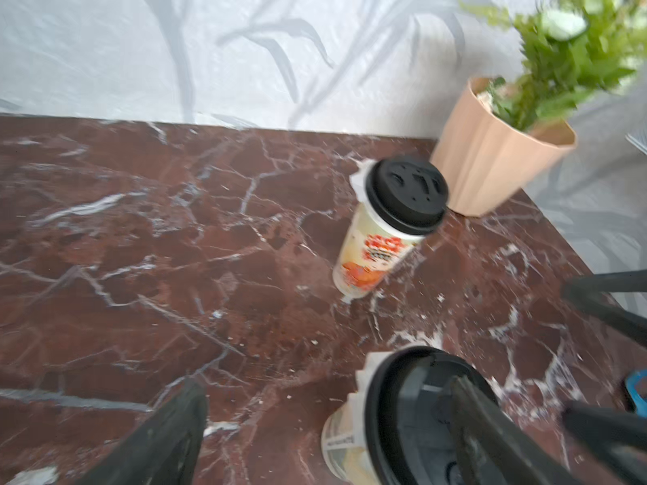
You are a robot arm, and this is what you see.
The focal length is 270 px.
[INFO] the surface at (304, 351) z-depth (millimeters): 335
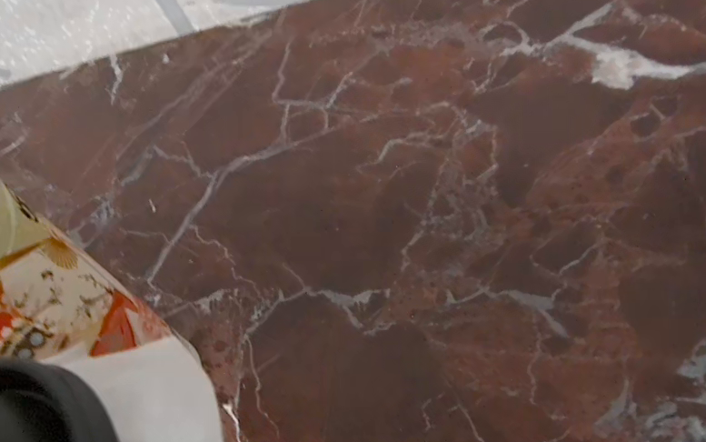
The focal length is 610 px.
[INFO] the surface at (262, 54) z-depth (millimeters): 440
